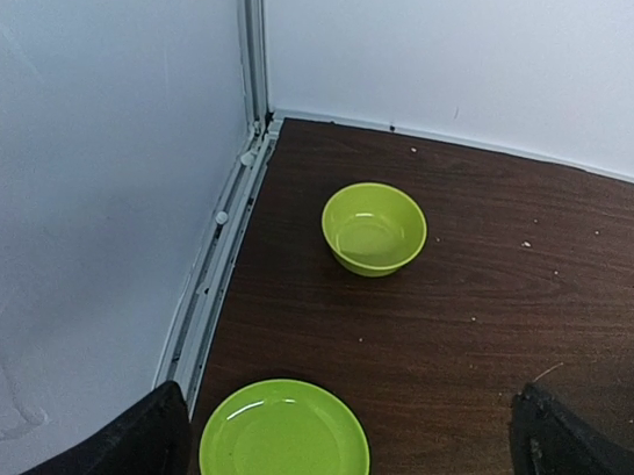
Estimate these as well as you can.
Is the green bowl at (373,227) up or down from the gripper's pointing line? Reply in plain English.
In the gripper's own frame, pointing straight at the green bowl at (373,227) requires the gripper to move down.
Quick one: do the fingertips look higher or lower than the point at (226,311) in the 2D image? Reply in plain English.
In the 2D image, the fingertips appear lower than the point at (226,311).
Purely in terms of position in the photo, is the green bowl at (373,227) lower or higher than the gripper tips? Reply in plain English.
In the photo, the green bowl at (373,227) appears higher than the gripper tips.
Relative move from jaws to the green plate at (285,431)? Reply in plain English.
To bring the fingertips to the green plate at (285,431), the gripper must move 2.3 in left, 9.1 in down and 5.5 in forward.
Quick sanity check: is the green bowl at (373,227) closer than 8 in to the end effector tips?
No.
